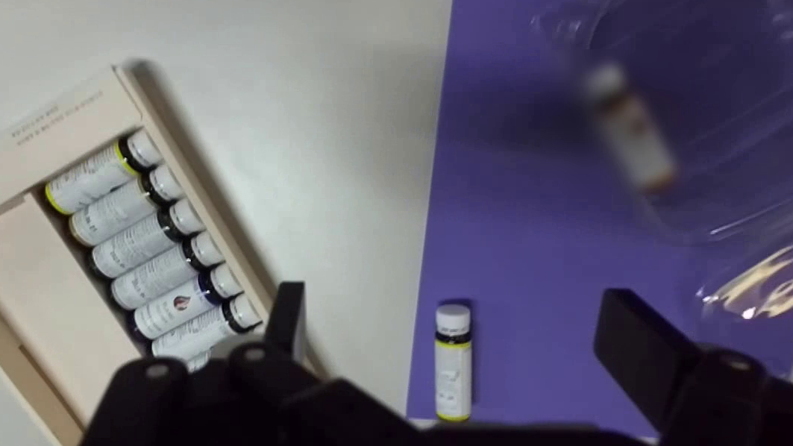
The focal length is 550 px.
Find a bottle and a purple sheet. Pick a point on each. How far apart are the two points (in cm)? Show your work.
Bottle: at (128, 157), depth ≈ 33.2 cm
Purple sheet: at (539, 238), depth ≈ 35.9 cm
Gap across the image ≈ 26.3 cm
Depth gap = 35.9 - 33.2 = 2.7 cm
Total distance = √(gap across the image² + depth gap²) = √(26.3² + 2.7²) = 26.4 cm
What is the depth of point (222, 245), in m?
0.340
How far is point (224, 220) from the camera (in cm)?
36.1
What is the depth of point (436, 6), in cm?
32.6
